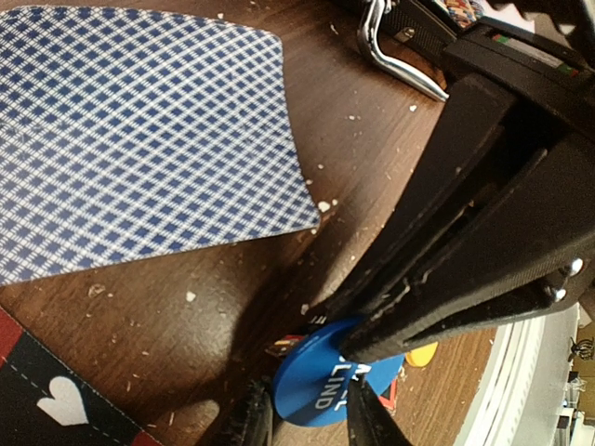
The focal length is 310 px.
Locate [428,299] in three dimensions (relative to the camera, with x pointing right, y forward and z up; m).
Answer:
(0.027, 0.064, -0.015)

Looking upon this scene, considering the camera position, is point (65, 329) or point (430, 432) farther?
point (430, 432)

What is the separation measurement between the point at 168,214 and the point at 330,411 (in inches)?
3.25

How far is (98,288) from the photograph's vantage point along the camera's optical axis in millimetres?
72

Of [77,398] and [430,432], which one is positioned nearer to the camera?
[77,398]

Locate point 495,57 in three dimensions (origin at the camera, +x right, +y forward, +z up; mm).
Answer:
(51, 65, 47)

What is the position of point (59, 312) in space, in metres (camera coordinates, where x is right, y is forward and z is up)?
(-0.066, 0.064, -0.022)

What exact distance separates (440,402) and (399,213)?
145 millimetres

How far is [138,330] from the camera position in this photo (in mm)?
77

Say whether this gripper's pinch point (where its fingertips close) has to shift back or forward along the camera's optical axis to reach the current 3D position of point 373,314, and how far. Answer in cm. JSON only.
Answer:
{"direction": "back", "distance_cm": 1.7}

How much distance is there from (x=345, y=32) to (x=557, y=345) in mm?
544

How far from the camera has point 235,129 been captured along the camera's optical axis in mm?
77

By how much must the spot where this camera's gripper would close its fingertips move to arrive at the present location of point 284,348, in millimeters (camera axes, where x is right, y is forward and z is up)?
(-8, 6, 13)

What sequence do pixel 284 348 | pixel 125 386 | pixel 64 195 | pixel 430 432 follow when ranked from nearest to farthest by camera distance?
pixel 64 195
pixel 125 386
pixel 284 348
pixel 430 432

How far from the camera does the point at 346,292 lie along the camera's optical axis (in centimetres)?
8.4

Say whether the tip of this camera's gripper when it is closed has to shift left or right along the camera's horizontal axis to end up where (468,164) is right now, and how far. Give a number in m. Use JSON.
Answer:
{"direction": "right", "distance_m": 0.036}

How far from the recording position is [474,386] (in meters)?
0.185

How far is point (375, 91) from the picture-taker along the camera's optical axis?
0.155 metres

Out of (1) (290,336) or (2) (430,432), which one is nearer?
(1) (290,336)

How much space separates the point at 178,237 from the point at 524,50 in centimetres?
9.9

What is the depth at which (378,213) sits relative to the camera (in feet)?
0.463

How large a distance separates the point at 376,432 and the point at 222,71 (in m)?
0.099

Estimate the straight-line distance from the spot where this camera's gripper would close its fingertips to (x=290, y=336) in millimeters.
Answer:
20

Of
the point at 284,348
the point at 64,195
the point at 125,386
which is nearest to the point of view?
the point at 64,195

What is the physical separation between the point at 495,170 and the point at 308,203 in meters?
0.051

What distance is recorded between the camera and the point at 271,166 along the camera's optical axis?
3.21 inches

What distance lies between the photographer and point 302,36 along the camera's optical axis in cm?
12.9
